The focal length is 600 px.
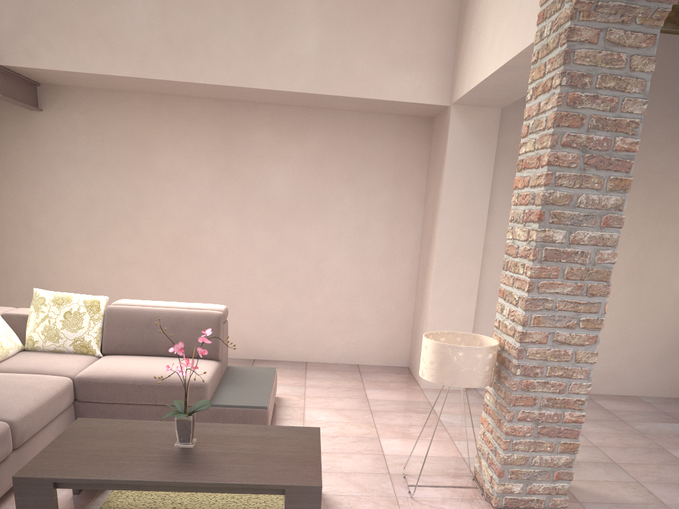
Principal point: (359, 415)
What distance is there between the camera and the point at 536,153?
2.74 m

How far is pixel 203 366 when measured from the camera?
3.92 m

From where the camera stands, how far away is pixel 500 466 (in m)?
3.06

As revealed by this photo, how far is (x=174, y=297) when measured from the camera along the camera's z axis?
558 centimetres

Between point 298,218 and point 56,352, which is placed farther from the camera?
point 298,218

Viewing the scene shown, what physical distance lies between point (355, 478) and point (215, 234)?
123 inches

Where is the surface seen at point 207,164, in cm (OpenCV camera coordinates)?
(-133, -218, 524)

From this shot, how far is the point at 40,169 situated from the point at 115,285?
1106mm

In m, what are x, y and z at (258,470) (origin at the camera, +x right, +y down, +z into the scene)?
(-0.43, 0.23, 2.54)

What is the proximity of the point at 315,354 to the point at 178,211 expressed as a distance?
69.9 inches

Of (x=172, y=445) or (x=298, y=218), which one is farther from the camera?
(x=298, y=218)

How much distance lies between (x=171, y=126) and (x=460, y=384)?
380 centimetres

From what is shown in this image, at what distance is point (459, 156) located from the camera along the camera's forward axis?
4.66m

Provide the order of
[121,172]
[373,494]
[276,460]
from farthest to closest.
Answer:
[121,172]
[373,494]
[276,460]

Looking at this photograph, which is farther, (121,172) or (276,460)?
(121,172)

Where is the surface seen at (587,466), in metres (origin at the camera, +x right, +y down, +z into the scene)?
(1.43, 0.32, 3.78)

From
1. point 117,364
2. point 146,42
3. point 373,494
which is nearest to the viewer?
point 373,494

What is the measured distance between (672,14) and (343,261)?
300cm

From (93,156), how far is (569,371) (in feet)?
14.6

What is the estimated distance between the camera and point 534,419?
2.97 m

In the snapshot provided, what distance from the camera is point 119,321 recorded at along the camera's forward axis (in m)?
4.07

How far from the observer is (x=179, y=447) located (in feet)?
8.89

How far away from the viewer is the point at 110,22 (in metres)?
4.27
